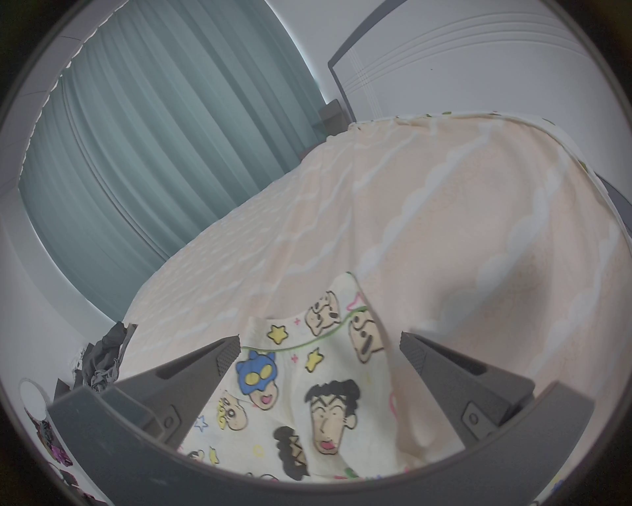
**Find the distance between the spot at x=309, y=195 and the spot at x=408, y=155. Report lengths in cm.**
Approximately 21.1 centimetres

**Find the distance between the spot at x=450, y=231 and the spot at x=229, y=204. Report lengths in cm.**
Approximately 134.1 centimetres

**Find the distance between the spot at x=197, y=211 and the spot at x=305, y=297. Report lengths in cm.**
Approximately 132.2 centimetres

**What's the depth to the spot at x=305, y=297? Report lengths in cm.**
Approximately 19.3 centimetres

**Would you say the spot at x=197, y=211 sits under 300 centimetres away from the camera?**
Yes

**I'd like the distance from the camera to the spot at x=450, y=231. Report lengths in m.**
Approximately 0.094 metres

